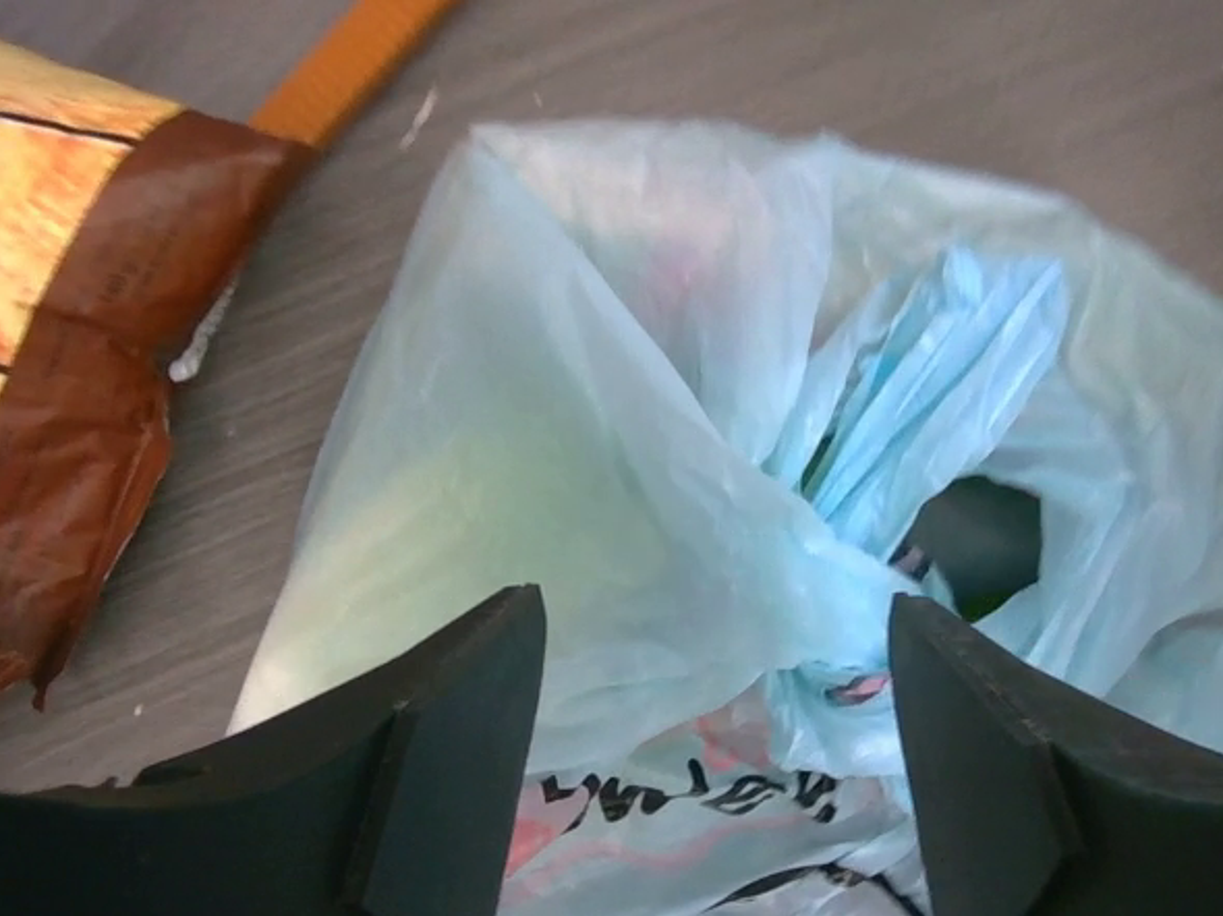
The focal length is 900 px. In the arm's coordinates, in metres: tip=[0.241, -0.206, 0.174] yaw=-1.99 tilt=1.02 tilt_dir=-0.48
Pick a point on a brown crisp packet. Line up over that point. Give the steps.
Brown crisp packet: pixel (61, 202)
Spot straight below the gripper: (693, 615)
Offset right in the image ≈ -0.153 m
Offset up in the image ≈ 0.099 m
Image right, in the arm's axes = (cos(yaw), sin(yaw)) = (cos(-1.99), sin(-1.99)) = (-0.407, -0.913)
Image up, in the arm's axes = (-sin(yaw), cos(yaw)) = (0.913, -0.407)
Move = offset right * image right + offset up * image up = -0.153 * (-0.407, -0.913) + 0.099 * (0.913, -0.407) = (0.153, 0.099) m
Goal = tip + move = (0.241, -0.206) + (0.153, 0.099) = (0.394, -0.107) m
Length of the move = sqrt(0.153^2 + 0.099^2) = 0.182 m
Lined up before the move (within 0.02 m)? 0.182 >= 0.02, so no
